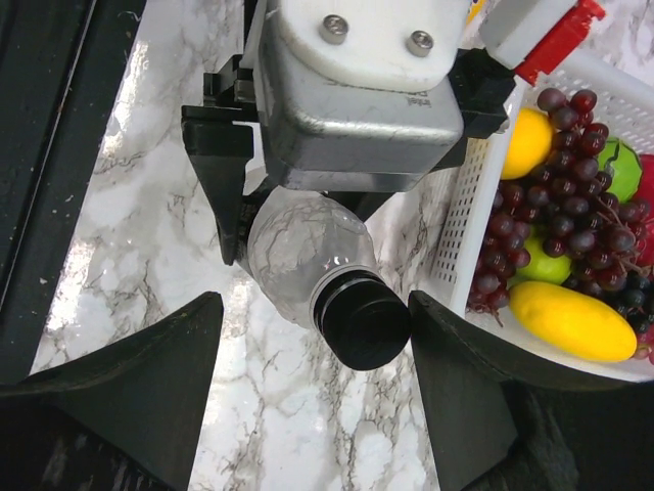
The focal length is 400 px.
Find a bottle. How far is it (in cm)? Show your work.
Position in the image: (312, 263)
Edge pixels: (288, 319), (369, 237)
Size in the image = √((369 - 288)² + (319 - 237)²) = 115 px
Real size ≈ 4.9 cm
Depth = focal length × real size / size in the image = 400 × 4.9 / 115 = 17.0 cm
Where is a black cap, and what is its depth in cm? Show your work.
Position in the image: (362, 319)
Edge pixels: (326, 285), (395, 355)
Size in the image = √((395 - 326)² + (355 - 285)²) = 98 px
Real size ≈ 3.4 cm
Depth = focal length × real size / size in the image = 400 × 3.4 / 98 = 13.9 cm
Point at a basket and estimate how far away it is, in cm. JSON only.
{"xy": [625, 101], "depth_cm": 36.0}
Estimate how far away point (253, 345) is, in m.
0.379
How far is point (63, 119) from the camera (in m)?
0.318
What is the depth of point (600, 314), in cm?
35.8
